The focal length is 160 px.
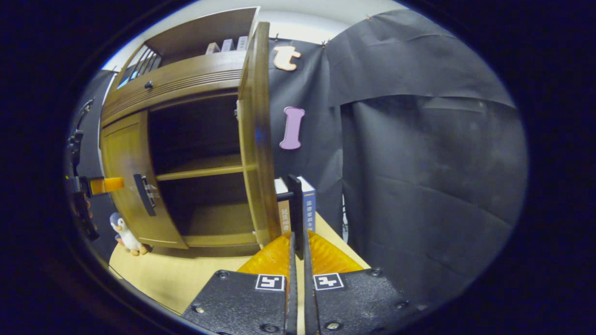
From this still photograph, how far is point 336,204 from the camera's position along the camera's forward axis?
1.819 ft

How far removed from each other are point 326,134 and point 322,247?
0.431 meters

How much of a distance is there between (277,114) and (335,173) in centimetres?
28.6

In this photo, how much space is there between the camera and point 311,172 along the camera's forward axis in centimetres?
50.0

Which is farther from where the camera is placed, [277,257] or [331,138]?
[331,138]

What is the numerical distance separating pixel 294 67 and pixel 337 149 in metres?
0.345

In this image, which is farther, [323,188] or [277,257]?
[323,188]

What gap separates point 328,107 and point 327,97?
43 mm

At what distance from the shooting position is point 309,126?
0.459 metres

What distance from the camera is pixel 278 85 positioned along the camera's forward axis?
40.6 cm

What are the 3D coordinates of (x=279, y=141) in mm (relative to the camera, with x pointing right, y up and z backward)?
(-54, 85, -441)

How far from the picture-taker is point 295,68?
0.407 meters

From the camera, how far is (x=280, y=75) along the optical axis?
1.308 ft

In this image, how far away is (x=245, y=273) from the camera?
59mm

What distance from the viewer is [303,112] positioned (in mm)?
440

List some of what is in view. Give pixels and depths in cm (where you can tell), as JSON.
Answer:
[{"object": "upright book", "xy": [308, 204], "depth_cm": 18.0}, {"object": "penguin toy", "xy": [124, 235]}]

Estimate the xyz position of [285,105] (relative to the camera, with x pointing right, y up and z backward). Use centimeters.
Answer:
(-3.7, 20.8, -42.2)
